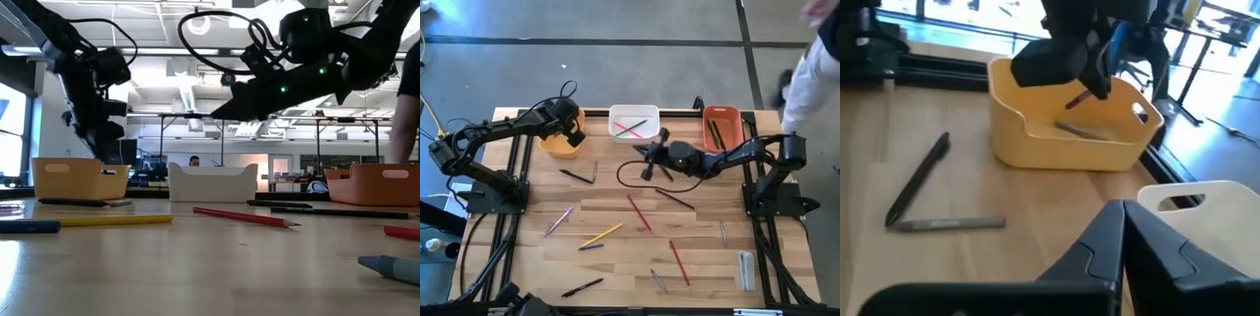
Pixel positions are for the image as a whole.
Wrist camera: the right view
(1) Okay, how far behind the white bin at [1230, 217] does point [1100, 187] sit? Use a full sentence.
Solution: Point [1100, 187] sits deeper in the scene than the white bin at [1230, 217], by 8.1 centimetres.
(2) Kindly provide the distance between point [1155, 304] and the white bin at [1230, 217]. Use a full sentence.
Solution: Measured in 3D, the distance from point [1155, 304] to the white bin at [1230, 217] is 28.1 centimetres.
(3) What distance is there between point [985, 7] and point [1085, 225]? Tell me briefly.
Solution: The distance of point [985, 7] from point [1085, 225] is about 333.9 centimetres.
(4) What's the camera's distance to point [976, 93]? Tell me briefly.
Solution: The depth at point [976, 93] is 50.5 centimetres.
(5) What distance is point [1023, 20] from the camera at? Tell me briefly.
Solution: The z-distance from the camera to point [1023, 20] is 328.7 centimetres.
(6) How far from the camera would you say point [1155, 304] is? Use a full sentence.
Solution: From the viewpoint of this photo, point [1155, 304] is 6.6 centimetres away.
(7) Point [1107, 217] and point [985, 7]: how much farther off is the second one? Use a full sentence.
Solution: Taking point [1107, 217] as the reference, point [985, 7] is farther away by 314.6 centimetres.
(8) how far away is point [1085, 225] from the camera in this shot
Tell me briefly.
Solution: The camera's distance to point [1085, 225] comes out to 32.4 centimetres.
